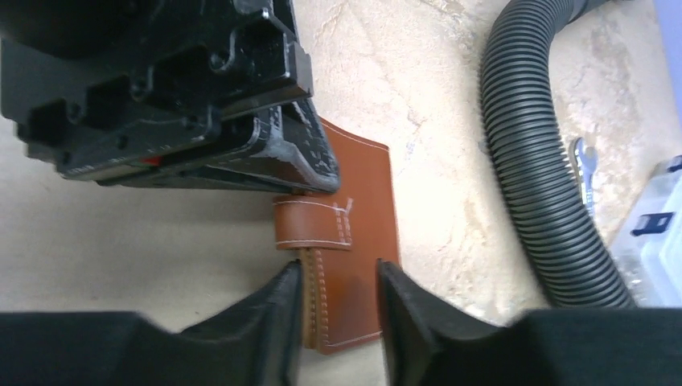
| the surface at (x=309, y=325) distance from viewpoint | 14 cm |
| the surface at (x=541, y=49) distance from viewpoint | 25 cm |
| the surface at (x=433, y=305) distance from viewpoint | 9 cm |
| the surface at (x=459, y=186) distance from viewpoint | 25 cm |
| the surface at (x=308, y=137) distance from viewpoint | 13 cm |
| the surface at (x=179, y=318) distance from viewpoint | 15 cm |
